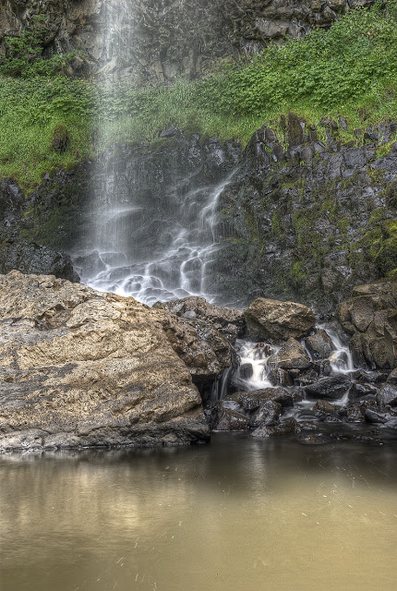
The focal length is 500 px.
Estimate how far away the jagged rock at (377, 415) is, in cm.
771.3
